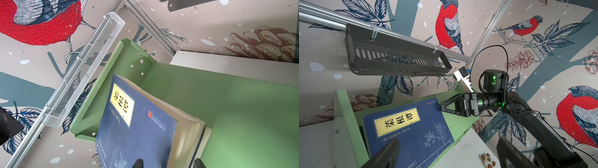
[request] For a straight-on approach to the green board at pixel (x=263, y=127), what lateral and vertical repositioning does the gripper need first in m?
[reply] 0.092 to the right, 0.004 up
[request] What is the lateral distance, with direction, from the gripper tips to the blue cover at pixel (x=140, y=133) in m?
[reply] 0.031 to the left
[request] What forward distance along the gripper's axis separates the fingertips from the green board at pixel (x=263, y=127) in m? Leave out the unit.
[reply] 0.033
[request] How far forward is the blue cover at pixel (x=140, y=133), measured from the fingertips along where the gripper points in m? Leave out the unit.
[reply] 0.051
